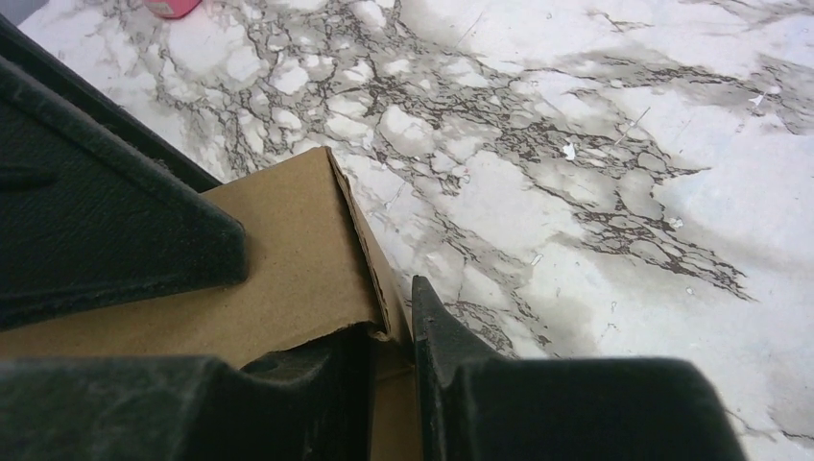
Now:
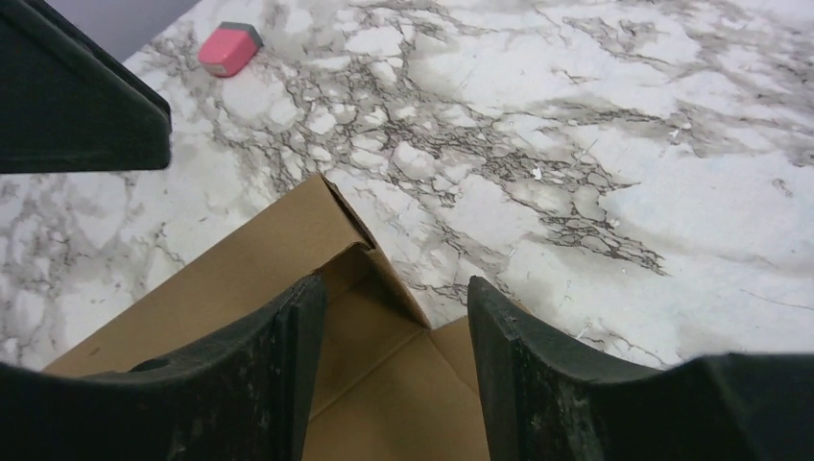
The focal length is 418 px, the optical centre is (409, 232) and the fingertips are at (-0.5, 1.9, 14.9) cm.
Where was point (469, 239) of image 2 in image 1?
[479, 240]
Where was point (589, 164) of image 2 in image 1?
[640, 141]
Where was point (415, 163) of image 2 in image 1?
[408, 135]
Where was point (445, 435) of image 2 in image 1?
out of view
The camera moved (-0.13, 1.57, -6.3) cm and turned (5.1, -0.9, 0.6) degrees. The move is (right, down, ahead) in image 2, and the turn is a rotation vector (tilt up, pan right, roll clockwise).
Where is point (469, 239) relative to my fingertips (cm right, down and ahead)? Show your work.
Match in image 1: (479, 240)
Lens distortion: small
With the camera's turn undone = (479, 240) rotated by (-5.1, 0.9, -0.6) degrees = (486, 277)
Shift in y = 277 − 239 = 38 px
Pixels from centre = 277 − 232 = 45 px
Depth = (focal length × move down − pixels from centre × move ahead) / shift = (418 × 1.57 − 45 × (-6.3)) / 38 = (656.26 − (-283.5)) / 38 = 939.76 / 38 = 24.7 cm
Right of the camera = (x − centre x) × depth / focal length = (469 − 409) × 24.7 / 418 = 3.5 cm
Down from the camera = (y − centre y) × depth / focal length = (239 − 232) × 24.7 / 418 = 0.4 cm
Offset = (right, down, depth) − fingertips = (3.5, 0.4, 24.7) − (-0.5, 1.9, 14.9) = (4.0, -1.5, 9.8) cm
If I closed now, would that point be between the fingertips? no
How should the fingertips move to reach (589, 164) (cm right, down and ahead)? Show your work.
Match in image 1: (640, 141)
Lens distortion: small
With the camera's turn undone = (640, 141) rotated by (-5.1, 0.9, -0.6) degrees = (644, 176)
Shift in x = 644 − 589 = 55 px
Pixels from centre = 644 − 409 = 235 px
Depth = (focal length × move right − pixels from centre × move ahead) / shift = (418 × (-0.13) − 235 × (-6.3)) / 55 = (-54.34 − (-1480.5)) / 55 = 1426.16 / 55 = 25.9 cm
Right of the camera = (x − centre x) × depth / focal length = (589 − 409) × 25.9 / 418 = 11.2 cm
Down from the camera = (y − centre y) × depth / focal length = (164 − 232) × 25.9 / 418 = -4.2 cm
Offset = (right, down, depth) − fingertips = (11.2, -4.2, 25.9) − (-0.5, 1.9, 14.9) = (11.7, -6.1, 11.0) cm
If I closed now, would that point be between the fingertips? no
